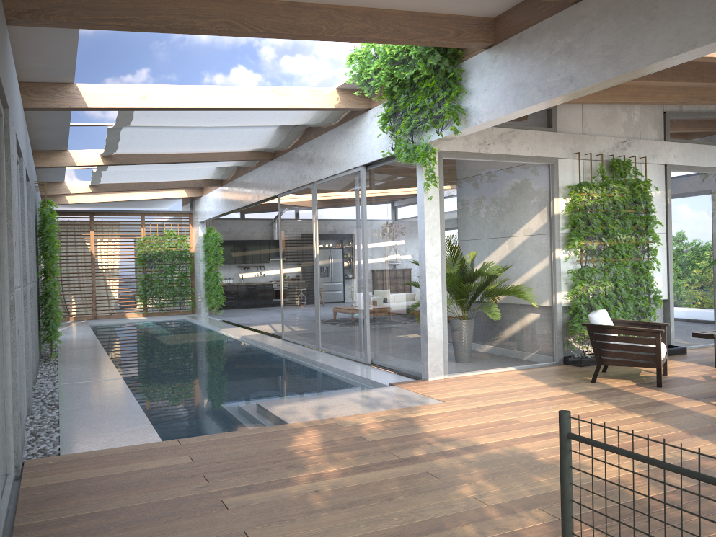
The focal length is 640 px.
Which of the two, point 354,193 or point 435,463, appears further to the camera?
point 354,193

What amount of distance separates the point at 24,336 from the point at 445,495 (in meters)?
4.42

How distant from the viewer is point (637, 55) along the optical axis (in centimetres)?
460

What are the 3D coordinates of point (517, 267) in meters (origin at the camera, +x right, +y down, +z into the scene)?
(1.98, -0.02, 7.96)

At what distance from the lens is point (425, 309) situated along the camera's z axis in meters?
7.36

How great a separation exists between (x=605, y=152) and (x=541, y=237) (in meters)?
1.56

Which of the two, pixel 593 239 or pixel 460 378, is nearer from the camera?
pixel 460 378

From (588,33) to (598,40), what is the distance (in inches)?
4.9

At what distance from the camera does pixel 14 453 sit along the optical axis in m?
4.29

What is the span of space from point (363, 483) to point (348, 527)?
669 mm

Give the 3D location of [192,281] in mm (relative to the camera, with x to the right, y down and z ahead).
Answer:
(-5032, 394, 19401)

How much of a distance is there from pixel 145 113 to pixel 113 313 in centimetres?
1185

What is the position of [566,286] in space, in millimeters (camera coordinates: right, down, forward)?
(2693, 233, 8264)

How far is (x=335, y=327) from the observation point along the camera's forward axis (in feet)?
32.0

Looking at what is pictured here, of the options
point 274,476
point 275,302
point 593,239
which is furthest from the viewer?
point 275,302

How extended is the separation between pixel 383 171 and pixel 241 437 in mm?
4411

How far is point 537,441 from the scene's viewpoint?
187 inches

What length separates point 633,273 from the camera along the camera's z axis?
8.78 m

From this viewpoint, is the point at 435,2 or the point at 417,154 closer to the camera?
the point at 435,2

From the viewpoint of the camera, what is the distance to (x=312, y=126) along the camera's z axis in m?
10.2

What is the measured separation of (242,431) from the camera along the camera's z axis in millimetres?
5283

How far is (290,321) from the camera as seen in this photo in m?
11.6

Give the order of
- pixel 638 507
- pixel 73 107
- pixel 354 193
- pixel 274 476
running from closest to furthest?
pixel 638 507 → pixel 274 476 → pixel 73 107 → pixel 354 193
